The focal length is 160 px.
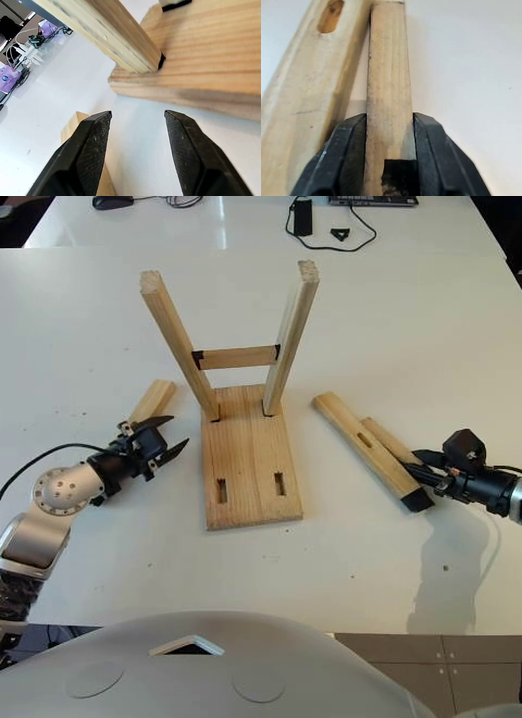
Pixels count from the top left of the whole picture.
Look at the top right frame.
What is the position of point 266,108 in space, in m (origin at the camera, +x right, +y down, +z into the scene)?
(-0.071, 0.006, 0.092)

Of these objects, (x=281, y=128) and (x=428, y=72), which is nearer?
(x=281, y=128)

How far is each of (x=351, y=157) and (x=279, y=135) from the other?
0.153 ft

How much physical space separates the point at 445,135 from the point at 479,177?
2.0 cm

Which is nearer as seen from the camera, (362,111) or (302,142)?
(302,142)

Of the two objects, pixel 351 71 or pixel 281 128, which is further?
pixel 351 71

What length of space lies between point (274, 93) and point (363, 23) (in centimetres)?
8.2

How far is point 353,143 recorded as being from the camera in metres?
0.069

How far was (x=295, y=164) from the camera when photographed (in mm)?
77

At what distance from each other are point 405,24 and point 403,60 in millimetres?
33

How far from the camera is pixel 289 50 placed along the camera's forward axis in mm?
110

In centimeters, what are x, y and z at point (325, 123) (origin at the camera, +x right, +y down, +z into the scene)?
(-3.6, 1.4, 8.6)

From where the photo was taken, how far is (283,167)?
77 millimetres

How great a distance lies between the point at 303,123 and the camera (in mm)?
86

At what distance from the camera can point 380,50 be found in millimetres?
114

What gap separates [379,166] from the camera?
0.260ft

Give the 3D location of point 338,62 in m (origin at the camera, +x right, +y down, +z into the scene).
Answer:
(-0.034, -0.023, 0.104)

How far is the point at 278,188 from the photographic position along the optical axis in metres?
0.073

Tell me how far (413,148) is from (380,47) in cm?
7.3

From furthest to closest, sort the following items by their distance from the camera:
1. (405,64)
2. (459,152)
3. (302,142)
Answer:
1. (405,64)
2. (302,142)
3. (459,152)

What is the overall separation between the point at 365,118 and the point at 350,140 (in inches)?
0.97

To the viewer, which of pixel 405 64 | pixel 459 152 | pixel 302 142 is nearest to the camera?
pixel 459 152

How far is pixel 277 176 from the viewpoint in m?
0.075
